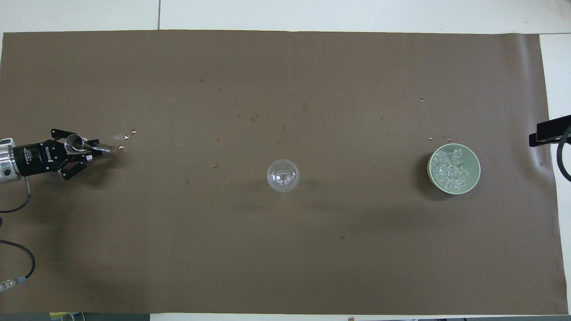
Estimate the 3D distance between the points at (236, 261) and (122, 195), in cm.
36.3
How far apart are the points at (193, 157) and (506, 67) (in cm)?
93.4
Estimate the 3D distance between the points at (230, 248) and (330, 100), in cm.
49.9
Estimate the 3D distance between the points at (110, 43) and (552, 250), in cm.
137.0
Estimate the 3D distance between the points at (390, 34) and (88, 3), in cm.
90.9
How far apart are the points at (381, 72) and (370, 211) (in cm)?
40.0
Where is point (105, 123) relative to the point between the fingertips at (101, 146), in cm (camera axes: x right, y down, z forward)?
-1.8, -6.7, 4.9
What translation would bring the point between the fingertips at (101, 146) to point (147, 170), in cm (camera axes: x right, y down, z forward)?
11.4, 6.5, 2.6
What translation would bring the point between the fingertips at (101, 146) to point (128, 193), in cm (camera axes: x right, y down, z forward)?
6.4, 12.8, 1.9
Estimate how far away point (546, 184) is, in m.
0.845
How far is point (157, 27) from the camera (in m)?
0.903
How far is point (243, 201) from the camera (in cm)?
84.6
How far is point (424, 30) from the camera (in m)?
0.903
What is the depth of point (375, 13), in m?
0.914
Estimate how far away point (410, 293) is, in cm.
81.5
